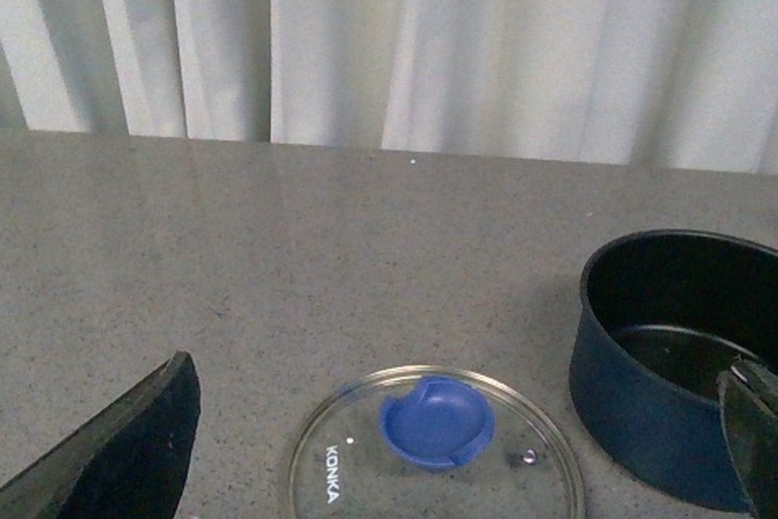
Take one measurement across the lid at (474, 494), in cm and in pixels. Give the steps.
Actual size ≈ 16.4 cm
Edges: (281, 494), (583, 494)
Size in the image = 583 − 281 = 302 px
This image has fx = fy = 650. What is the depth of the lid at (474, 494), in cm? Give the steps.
Depth = focal length × actual size ÷ size in the image = 650 × 16.4 ÷ 302 = 35.3 cm
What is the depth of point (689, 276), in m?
0.448
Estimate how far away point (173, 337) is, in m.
0.467
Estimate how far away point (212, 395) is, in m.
0.417
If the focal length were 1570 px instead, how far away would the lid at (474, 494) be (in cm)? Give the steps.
Depth = focal length × actual size ÷ size in the image = 1570 × 16.4 ÷ 302 = 85.3 cm
